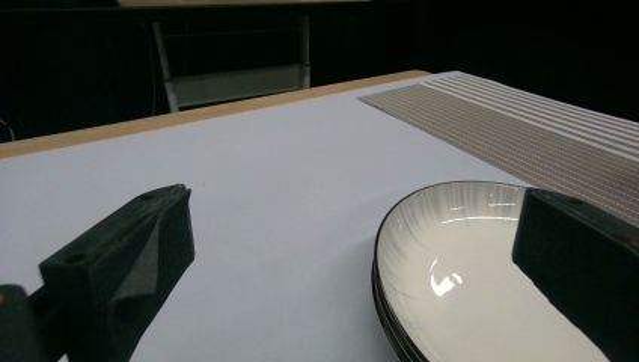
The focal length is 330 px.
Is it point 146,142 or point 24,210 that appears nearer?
point 24,210

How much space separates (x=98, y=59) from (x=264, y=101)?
1239 millimetres

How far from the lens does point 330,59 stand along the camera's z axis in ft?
6.094

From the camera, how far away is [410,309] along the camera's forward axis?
19.7 cm

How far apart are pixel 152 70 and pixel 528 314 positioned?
65.91 inches

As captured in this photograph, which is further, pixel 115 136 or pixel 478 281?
pixel 115 136

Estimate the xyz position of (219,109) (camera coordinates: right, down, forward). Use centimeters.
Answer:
(-14.9, -10.7, 49.2)

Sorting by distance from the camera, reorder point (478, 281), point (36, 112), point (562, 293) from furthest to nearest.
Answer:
1. point (36, 112)
2. point (478, 281)
3. point (562, 293)

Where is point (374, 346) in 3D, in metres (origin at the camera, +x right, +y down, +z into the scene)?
(0.033, 0.096, 0.189)

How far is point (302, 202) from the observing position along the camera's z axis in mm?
298

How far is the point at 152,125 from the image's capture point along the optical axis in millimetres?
436

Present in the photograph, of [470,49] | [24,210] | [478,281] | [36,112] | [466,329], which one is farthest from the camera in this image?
[36,112]

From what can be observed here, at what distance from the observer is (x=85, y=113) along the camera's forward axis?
142.7 centimetres

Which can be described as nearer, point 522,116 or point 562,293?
point 562,293

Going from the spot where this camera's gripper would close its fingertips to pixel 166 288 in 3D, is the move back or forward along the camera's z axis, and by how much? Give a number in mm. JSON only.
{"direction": "back", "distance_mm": 39}

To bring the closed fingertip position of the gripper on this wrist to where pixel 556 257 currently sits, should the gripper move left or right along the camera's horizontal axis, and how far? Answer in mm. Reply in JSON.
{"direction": "right", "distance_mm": 46}

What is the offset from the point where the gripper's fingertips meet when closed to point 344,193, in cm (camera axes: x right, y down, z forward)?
(1.4, 0.6, 20.0)

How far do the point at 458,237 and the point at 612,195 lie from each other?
0.202 metres

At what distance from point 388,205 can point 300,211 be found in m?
0.080

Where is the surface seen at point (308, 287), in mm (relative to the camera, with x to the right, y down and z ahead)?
(-7, 73, 222)

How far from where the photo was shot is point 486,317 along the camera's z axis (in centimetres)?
19.9

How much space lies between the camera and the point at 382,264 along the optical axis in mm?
193

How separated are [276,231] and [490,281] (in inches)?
6.29

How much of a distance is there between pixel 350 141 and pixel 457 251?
20.5 cm

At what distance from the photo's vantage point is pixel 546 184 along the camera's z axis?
33.4 centimetres

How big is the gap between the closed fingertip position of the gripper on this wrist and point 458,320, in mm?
136

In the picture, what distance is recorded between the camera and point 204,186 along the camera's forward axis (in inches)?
12.37
